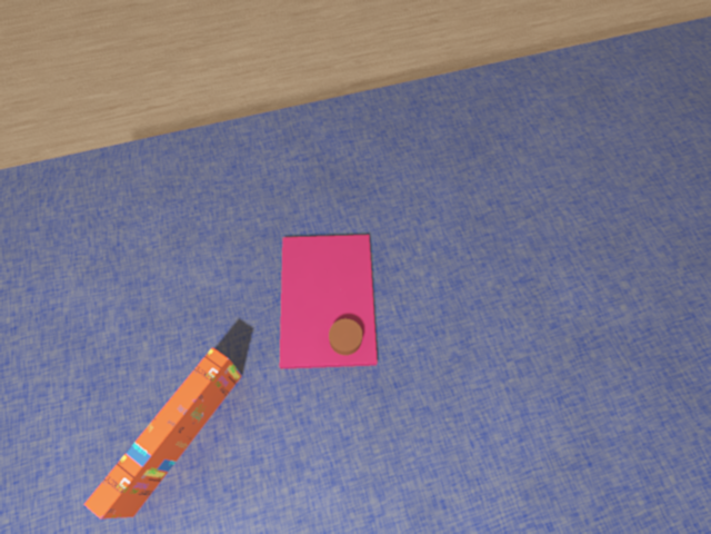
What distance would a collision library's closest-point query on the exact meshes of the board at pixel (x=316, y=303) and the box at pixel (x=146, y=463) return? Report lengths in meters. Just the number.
0.036
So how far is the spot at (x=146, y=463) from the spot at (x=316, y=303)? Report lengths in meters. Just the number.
0.200
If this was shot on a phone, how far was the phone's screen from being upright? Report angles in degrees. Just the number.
64
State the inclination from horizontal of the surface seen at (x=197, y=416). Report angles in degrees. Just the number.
90
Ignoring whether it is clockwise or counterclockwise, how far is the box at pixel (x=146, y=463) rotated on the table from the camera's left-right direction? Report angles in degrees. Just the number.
56
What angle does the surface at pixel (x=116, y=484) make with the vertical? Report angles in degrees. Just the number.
90
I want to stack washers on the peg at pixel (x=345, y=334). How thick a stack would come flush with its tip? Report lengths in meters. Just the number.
0.014
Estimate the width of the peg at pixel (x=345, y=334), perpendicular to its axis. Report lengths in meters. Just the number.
0.031
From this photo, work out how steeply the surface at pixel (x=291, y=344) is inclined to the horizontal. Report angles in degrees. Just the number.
0
